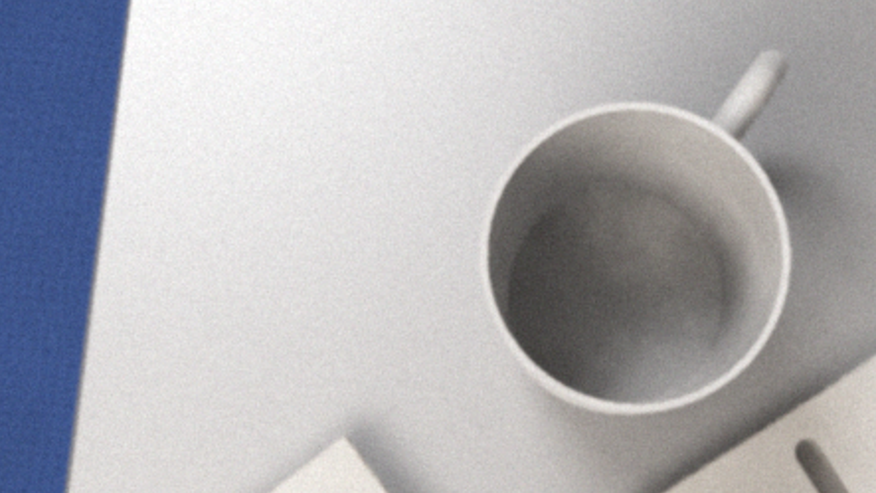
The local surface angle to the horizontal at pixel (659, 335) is 0°.
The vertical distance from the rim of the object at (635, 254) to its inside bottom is 11.2 centimetres.
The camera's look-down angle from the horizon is 82°.
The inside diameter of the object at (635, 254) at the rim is 8.2 centimetres.
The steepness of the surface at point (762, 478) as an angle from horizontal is 0°.
